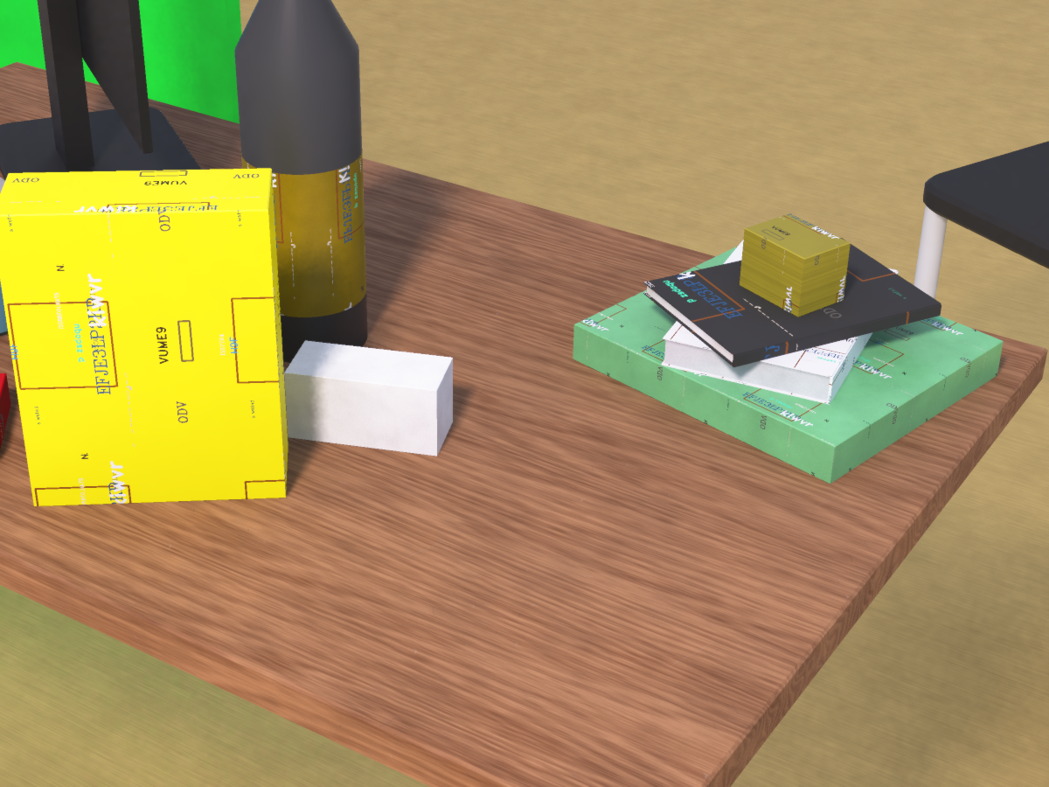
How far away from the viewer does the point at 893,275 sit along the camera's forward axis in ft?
4.387

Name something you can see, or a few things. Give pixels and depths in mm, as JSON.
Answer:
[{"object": "book", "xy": [776, 330], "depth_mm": 1259}]

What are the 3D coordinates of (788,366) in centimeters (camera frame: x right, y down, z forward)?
(18.5, -1.9, 123.4)

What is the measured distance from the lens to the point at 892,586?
216.4 centimetres

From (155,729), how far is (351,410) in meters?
0.830

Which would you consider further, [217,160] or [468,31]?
[468,31]

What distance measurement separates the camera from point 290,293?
1303mm

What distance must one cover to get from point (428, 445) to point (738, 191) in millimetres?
2052

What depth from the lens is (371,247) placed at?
4.950 ft

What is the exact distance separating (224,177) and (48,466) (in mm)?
223

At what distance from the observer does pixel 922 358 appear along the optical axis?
1293mm

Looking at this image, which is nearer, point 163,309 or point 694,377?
point 163,309

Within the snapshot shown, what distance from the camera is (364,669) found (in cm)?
102.5

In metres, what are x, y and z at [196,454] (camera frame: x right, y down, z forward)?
(-0.215, 0.040, 1.152)

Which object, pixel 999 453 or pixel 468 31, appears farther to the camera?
pixel 468 31

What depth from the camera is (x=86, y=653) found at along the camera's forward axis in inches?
79.69

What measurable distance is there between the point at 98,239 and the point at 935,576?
1392 millimetres

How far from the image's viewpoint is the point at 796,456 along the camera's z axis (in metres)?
1.215
